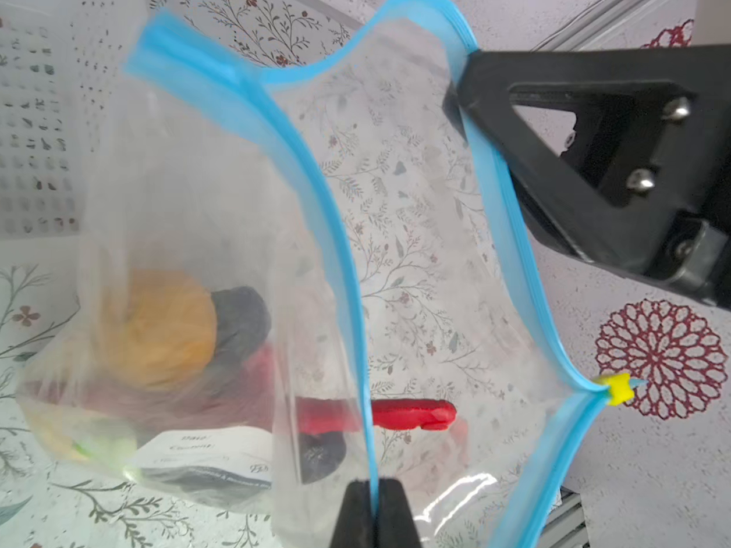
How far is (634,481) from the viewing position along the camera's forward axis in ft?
2.01

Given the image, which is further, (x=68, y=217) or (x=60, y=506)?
(x=68, y=217)

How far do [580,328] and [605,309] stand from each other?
55mm

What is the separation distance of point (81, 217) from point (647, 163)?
0.38 metres

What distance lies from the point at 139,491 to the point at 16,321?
0.15m

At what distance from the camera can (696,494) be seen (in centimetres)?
55.2

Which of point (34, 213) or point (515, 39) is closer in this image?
point (34, 213)

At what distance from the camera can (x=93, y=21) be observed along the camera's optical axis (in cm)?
31.1

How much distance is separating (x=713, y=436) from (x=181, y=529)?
0.68 meters

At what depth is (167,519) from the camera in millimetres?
316

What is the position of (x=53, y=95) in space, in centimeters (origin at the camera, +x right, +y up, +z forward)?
(-26.0, 14.0, 33.4)

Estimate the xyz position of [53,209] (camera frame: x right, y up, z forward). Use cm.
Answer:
(-24.7, 4.8, 31.5)

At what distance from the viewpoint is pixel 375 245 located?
1.678 feet

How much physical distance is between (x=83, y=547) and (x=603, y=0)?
3.045ft

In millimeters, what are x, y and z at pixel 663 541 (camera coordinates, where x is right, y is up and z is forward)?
(453, -380, 579)

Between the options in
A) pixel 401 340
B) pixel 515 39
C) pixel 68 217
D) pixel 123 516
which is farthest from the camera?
pixel 515 39

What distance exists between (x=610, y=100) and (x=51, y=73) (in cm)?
41.6

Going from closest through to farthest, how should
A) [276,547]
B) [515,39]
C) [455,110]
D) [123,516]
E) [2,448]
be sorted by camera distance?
[455,110] → [2,448] → [123,516] → [276,547] → [515,39]

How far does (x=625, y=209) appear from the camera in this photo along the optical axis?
118 mm

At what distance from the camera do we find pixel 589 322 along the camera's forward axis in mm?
679

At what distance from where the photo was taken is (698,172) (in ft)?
0.38

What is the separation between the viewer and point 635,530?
0.61 metres

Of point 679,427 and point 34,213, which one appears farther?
point 679,427
